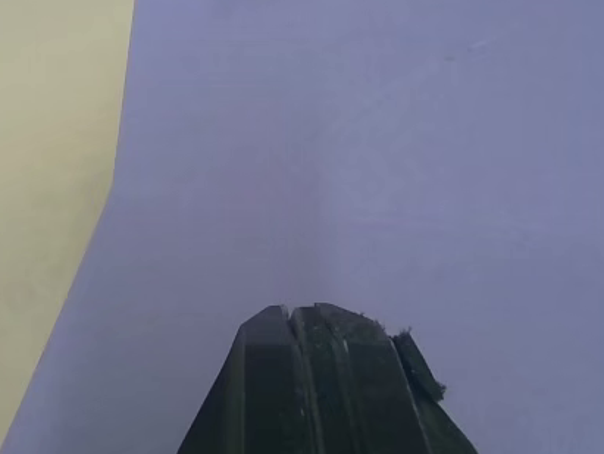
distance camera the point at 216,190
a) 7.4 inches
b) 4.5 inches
b) 4.5 inches

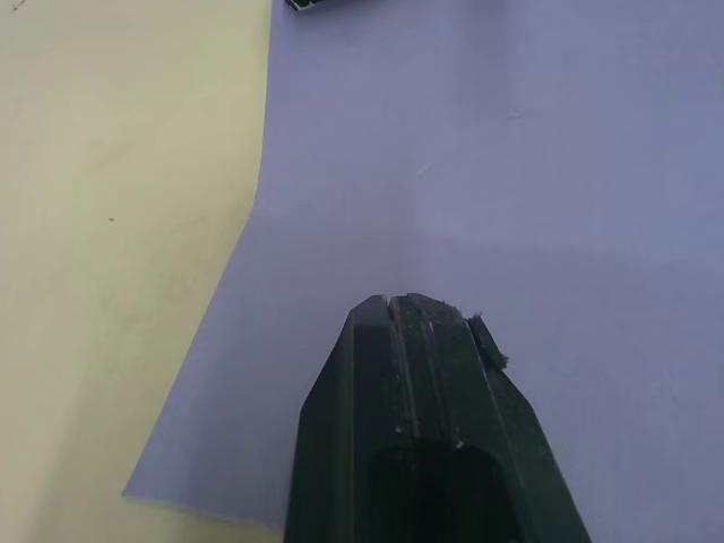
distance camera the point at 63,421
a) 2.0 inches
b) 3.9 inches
b) 3.9 inches

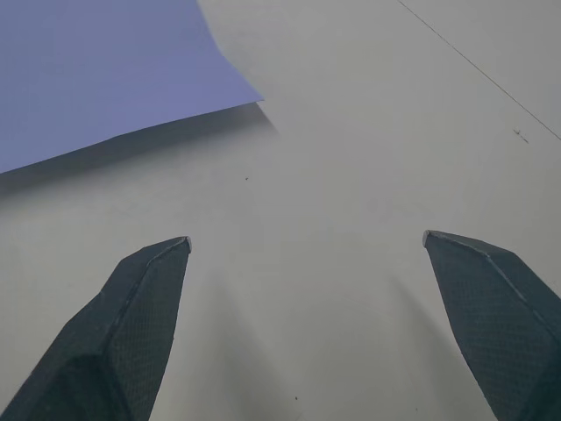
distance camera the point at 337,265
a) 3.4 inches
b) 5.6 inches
b) 5.6 inches

